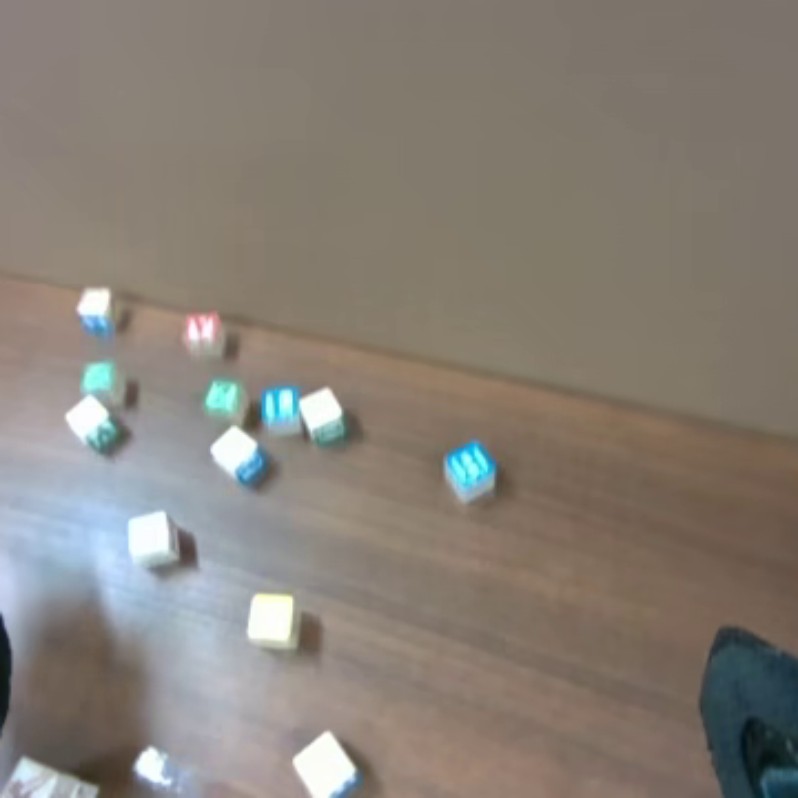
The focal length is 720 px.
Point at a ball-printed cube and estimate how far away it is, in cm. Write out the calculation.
Pixel: (468, 466)
Endpoints: (458, 448), (485, 495)
Span in the image = √((485 − 458)² + (495 − 448)²) = 54 px
Real span ≈ 4.2 cm
Distance from the camera = focal length × real span ÷ span in the image = 720 × 4.2 ÷ 54 = 56.0 cm
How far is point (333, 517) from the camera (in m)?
0.573
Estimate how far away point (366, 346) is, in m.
0.663
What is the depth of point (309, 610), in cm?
53.4
